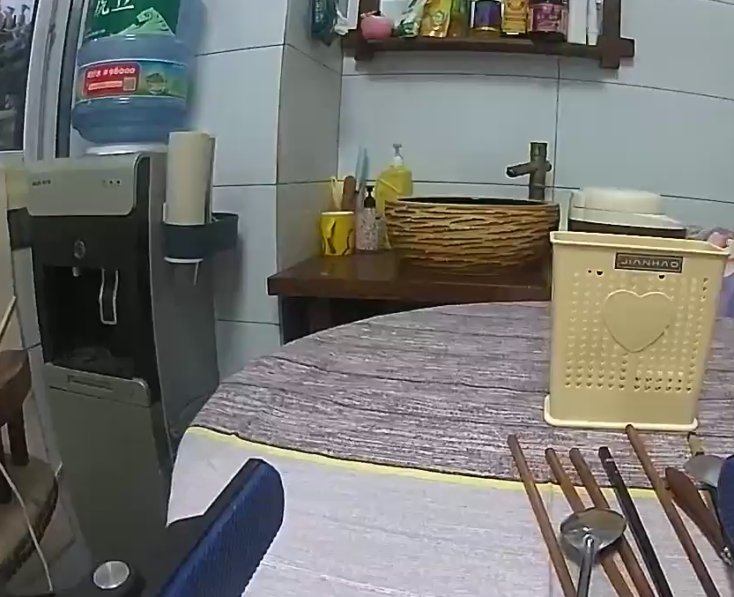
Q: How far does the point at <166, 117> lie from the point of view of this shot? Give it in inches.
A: Maybe 40.0 inches.
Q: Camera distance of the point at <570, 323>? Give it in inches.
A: Maybe 15.7 inches.
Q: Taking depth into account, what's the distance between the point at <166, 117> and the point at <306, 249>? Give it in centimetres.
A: Best guess: 46.8 centimetres.
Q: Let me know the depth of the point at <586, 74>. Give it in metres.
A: Somewhere near 1.275 metres.
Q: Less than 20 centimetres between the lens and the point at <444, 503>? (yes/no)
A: No
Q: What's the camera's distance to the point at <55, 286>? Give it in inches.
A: 39.4 inches or so.
